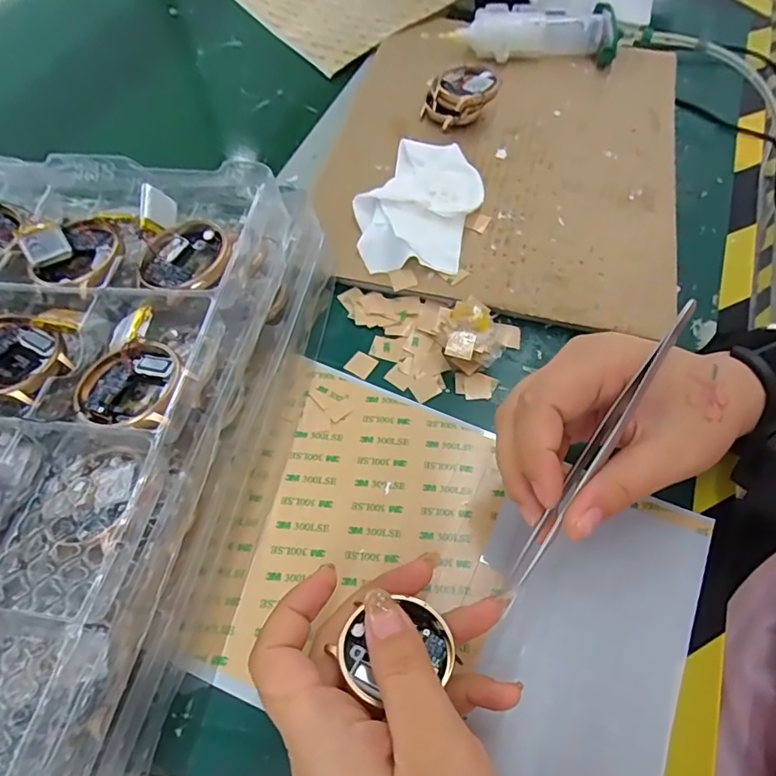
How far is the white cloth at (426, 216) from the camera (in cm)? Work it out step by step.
Opposite edges: (401, 140), (401, 270)
Physical size ≈ 8.7 cm
Size in the image = 270 - 140 = 130 px
Focal length ≈ 520 px
Distance from the camera = focal length · physical size / size in the image = 520 · 8.7 / 130 = 34.8 cm
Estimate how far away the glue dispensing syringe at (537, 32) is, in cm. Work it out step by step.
Opposite edges: (454, 35), (620, 35)
Physical size ≈ 14.0 cm
Size in the image = 620 - 454 = 166 px
Distance from the camera = focal length · physical size / size in the image = 520 · 14.0 / 166 = 43.9 cm
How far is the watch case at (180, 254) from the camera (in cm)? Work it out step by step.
Opposite edges: (143, 256), (229, 256)
Physical size ≈ 4.1 cm
Size in the image = 229 - 143 = 86 px
Distance from the camera = focal length · physical size / size in the image = 520 · 4.1 / 86 = 24.8 cm
